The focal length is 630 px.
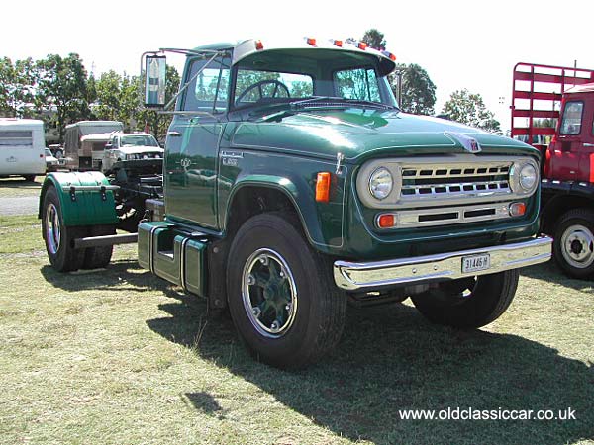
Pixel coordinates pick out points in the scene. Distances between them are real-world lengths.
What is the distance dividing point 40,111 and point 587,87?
51.6 metres

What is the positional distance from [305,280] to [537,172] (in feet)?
6.55

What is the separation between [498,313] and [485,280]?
0.29 metres

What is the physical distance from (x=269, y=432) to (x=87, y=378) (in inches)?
58.3

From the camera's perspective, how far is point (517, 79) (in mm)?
9227

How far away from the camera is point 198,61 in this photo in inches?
225

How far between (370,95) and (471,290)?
195 centimetres

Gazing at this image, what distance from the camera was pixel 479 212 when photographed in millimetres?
4414

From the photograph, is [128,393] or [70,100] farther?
[70,100]

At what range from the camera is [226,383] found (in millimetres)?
4234

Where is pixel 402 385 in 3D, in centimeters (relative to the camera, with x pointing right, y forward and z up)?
(71, 425, -109)

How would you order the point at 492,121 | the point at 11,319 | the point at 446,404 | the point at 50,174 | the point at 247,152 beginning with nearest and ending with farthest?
the point at 446,404 → the point at 247,152 → the point at 11,319 → the point at 50,174 → the point at 492,121

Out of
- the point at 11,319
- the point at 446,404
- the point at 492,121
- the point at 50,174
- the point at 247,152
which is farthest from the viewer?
the point at 492,121

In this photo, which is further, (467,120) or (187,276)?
(467,120)

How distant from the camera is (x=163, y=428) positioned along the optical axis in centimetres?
359

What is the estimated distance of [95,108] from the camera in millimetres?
52688

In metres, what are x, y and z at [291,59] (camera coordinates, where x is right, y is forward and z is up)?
(-0.05, 5.45, 1.40)

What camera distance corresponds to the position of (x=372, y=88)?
579cm

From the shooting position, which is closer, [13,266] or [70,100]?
[13,266]

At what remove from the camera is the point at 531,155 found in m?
4.65

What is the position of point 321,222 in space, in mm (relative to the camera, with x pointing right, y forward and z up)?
(152, 3965, -3)

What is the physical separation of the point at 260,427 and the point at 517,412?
1.56m

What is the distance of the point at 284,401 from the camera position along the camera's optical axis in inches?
156
